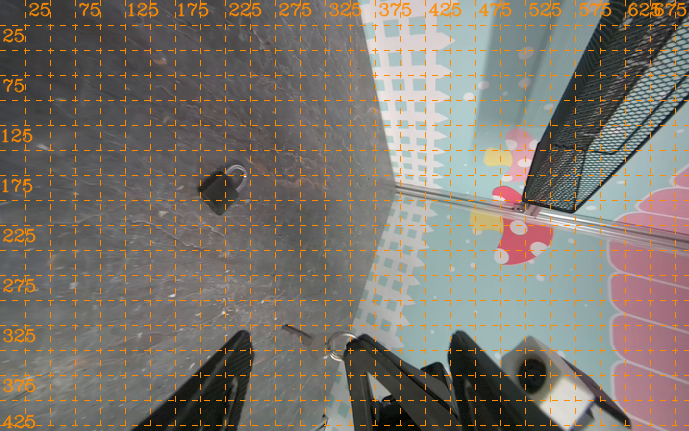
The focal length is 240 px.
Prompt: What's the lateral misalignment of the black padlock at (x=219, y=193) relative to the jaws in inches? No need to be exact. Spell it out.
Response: left by five inches

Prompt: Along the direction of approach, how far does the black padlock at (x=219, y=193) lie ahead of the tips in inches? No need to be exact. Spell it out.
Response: six inches

